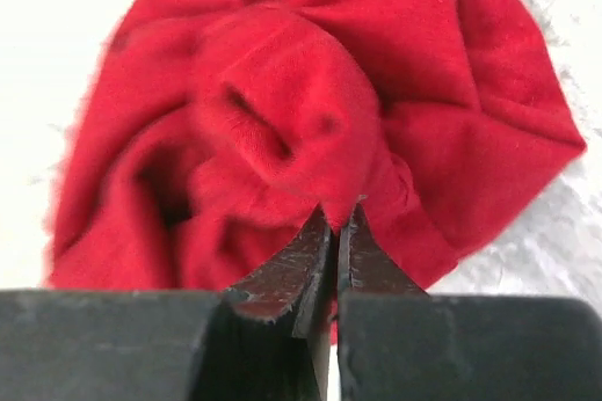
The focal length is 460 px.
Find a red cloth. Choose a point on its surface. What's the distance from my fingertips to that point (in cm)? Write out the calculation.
Where the fingertips would meet: at (339, 212), depth: about 14.9 cm
Red cloth: at (338, 56), depth: about 15.3 cm
Ahead = object depth - fingertip depth = 15.3 - 14.9 = 0.4 cm
Right of the fingertips: about -0.1 cm
Down from the fingertips: about -5.2 cm
Total distance = sqrt(ahead^2 + right^2 + down^2) = sqrt(0.4^2 + (-0.1)^2 + (-5.2)^2) = 5.2 cm
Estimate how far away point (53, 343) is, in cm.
3.2
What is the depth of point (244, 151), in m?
0.15
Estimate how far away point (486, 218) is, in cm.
20.3
